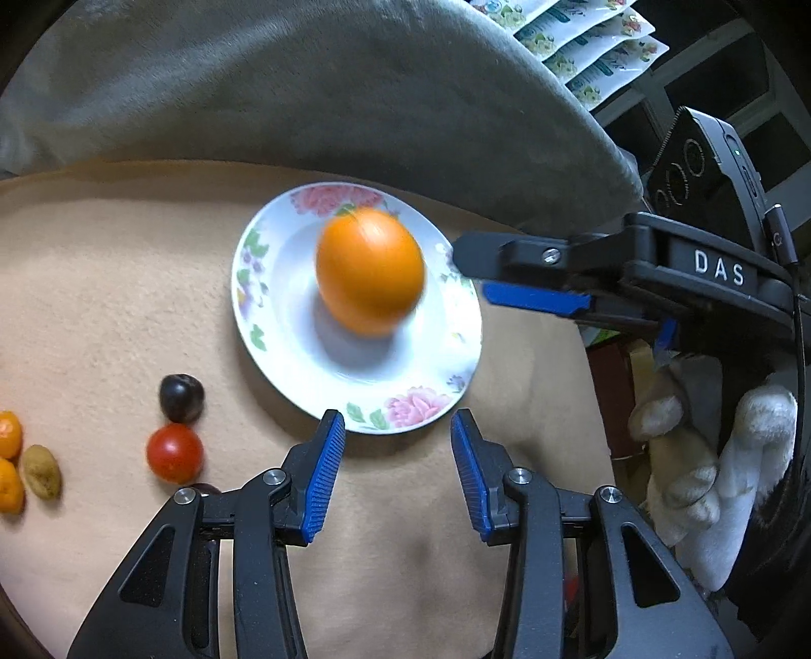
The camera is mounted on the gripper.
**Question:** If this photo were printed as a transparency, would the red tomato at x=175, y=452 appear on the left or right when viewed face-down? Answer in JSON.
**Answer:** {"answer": "right"}

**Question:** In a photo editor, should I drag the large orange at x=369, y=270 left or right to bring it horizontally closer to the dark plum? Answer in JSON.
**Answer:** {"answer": "left"}

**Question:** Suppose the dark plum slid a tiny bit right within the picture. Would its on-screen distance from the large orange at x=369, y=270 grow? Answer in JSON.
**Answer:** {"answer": "no"}

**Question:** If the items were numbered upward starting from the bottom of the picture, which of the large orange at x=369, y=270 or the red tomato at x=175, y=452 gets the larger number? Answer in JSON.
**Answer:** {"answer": "the large orange"}

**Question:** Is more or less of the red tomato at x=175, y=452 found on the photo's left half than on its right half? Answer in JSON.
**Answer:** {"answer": "more"}

